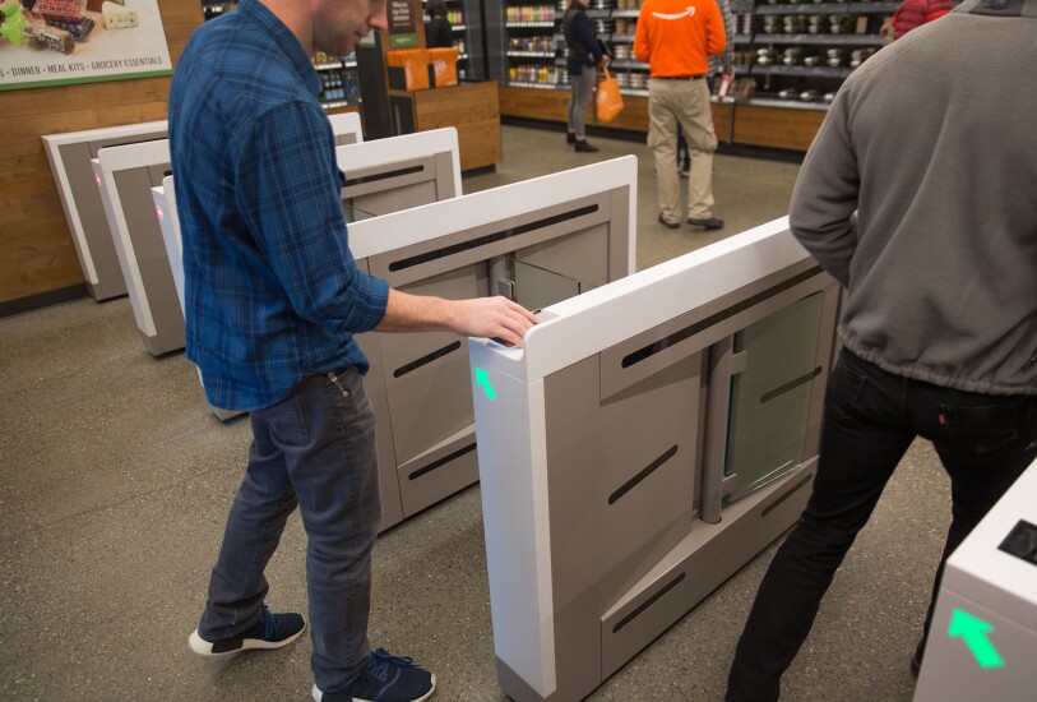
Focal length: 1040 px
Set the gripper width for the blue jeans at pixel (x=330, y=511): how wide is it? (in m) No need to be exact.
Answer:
0.3m.
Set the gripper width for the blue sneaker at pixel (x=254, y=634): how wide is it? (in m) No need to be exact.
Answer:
0.1m.
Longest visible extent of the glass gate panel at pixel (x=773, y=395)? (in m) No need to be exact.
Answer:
0.6m.
